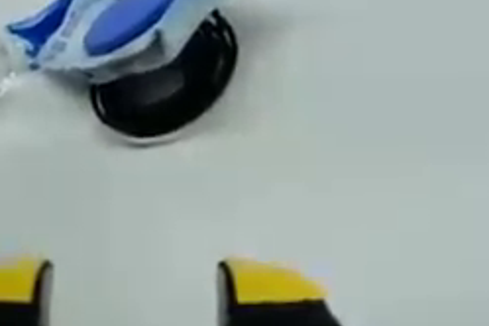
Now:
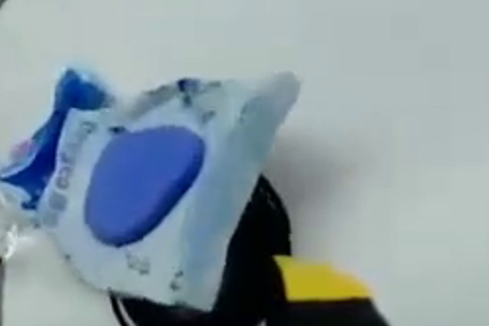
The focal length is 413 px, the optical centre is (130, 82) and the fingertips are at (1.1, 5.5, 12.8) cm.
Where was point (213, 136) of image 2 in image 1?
out of view
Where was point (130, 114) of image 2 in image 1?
out of view
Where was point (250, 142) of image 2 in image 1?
out of view
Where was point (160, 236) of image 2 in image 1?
[138, 40]
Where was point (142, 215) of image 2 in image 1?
[128, 26]
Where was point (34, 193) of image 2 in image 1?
[37, 45]
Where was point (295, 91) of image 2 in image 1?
out of view
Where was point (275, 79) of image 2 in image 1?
out of view
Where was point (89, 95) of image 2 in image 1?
out of view
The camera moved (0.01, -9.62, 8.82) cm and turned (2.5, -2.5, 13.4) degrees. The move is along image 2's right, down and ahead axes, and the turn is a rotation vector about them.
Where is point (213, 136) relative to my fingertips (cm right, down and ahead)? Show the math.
Match in image 1: out of view, so can't triangulate
Estimated depth ≈ 19.6 cm
Right of the camera = (x − centre x) × depth ÷ focal length = (213 − 130) × 19.6 ÷ 413 = 3.9 cm
Down from the camera = (y − centre y) × depth ÷ focal length = (136 − 82) × 19.6 ÷ 413 = 2.6 cm
From the fingertips = (right, down, depth) − fingertips = (3.9, 2.6, 19.6) − (1.1, 5.5, 12.8) = (2.8, -2.9, 6.8) cm
Between the fingers? no
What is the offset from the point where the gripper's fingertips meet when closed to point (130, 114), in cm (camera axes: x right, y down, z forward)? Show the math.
Match in image 1: out of view, so can't triangulate
Estimated depth ≈ 29.0 cm
Right of the camera = (x − centre x) × depth ÷ focal length = (130 − 130) × 29.0 ÷ 413 = 0.0 cm
Down from the camera = (y − centre y) × depth ÷ focal length = (114 − 82) × 29.0 ÷ 413 = 2.2 cm
From the fingertips = (right, down, depth) − fingertips = (0.0, 2.2, 29.0) − (1.1, 5.5, 12.8) = (-1.1, -3.3, 16.2) cm
Between the fingers? no
